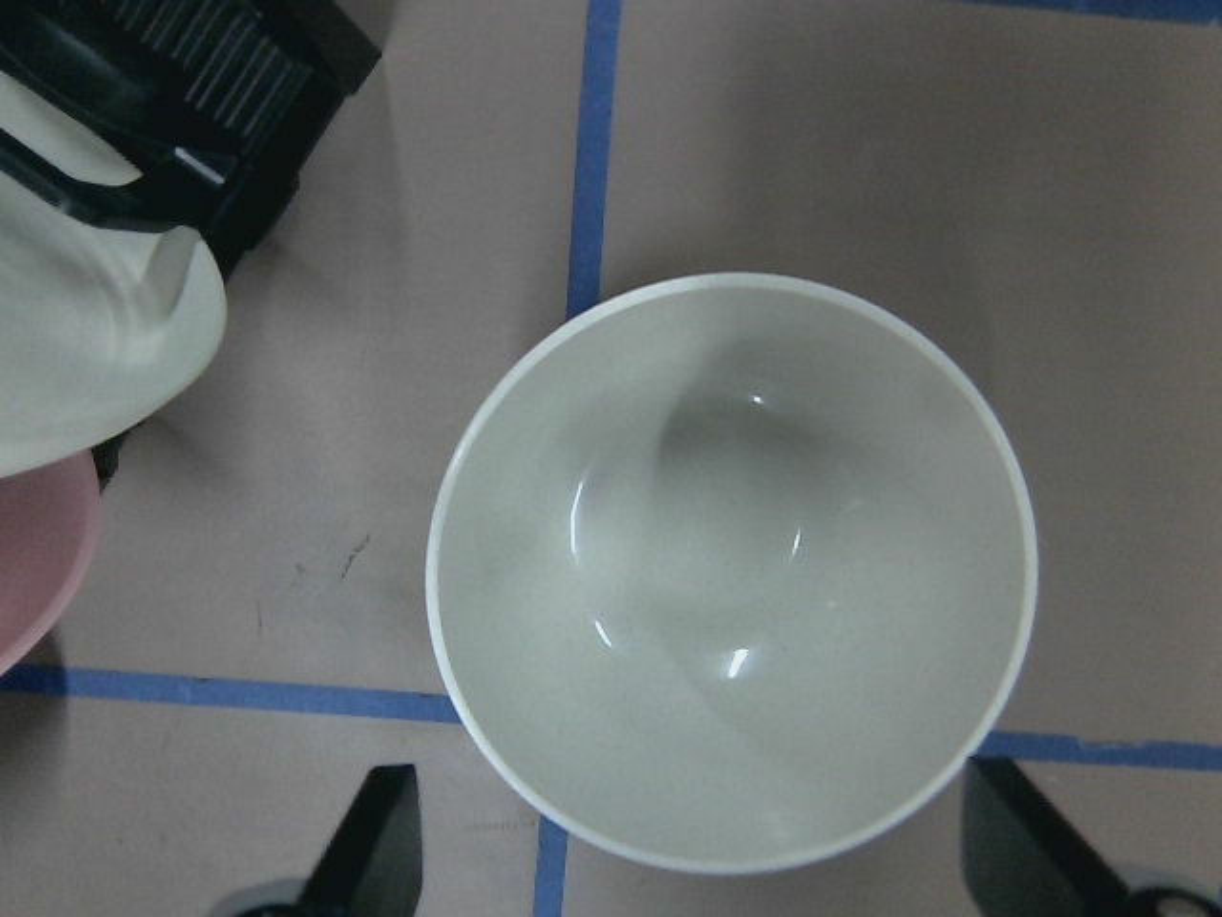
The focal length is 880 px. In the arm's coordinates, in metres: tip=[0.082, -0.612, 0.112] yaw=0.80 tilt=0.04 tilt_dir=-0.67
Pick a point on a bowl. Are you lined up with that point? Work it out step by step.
Bowl: at (732, 572)
Spot straight below the gripper: (654, 587)
Offset right in the image ≈ 0.024 m
Offset up in the image ≈ 0.005 m
Image right, in the arm's axes = (cos(yaw), sin(yaw)) = (cos(0.80), sin(0.80)) = (0.697, 0.717)
Image up, in the arm's axes = (-sin(yaw), cos(yaw)) = (-0.717, 0.697)
Move = offset right × image right + offset up × image up = 0.024 × (0.697, 0.717) + 0.005 × (-0.717, 0.697) = (0.013, 0.021) m
Target = tip + move = (0.082, -0.612) + (0.013, 0.021) = (0.095, -0.591) m
Distance to move = √(0.013² + 0.021²) = 0.025 m
Lined up (within 0.02 m)? 0.025 ≥ 0.02, so no
